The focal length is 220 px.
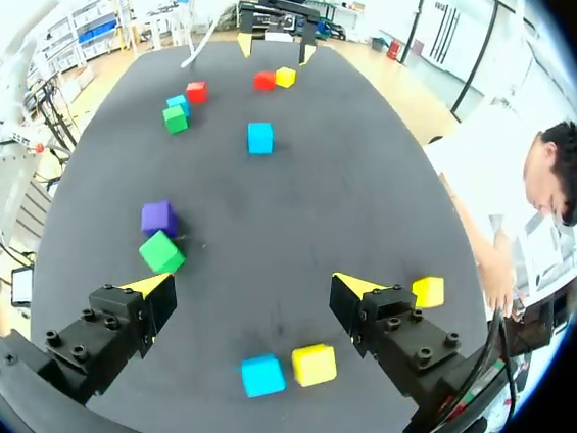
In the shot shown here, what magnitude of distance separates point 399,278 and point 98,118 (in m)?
0.580

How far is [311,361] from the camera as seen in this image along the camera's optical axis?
149 millimetres

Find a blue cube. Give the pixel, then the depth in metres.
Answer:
(262, 375), 0.136 metres

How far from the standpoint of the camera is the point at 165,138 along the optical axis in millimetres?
271

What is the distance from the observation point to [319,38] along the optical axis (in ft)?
9.315

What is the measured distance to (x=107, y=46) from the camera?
6.357 feet

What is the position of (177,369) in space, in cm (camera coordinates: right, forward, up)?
(-9.7, 14.4, -14.7)

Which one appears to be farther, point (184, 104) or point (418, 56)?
point (418, 56)

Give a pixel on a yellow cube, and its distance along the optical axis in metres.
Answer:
[315, 365], 0.147 metres

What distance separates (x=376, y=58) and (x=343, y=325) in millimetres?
4167

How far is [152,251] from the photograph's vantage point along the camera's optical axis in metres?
0.166

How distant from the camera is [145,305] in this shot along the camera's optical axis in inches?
2.58

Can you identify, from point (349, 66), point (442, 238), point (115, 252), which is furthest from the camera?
point (349, 66)

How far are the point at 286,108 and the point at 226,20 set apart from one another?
4.018 metres

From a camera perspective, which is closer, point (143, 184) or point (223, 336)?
point (223, 336)

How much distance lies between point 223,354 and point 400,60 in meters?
4.901

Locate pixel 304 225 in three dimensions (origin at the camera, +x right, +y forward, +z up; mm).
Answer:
(18, 241, -10)

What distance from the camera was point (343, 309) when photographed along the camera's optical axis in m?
0.094

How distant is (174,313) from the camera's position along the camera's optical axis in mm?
171
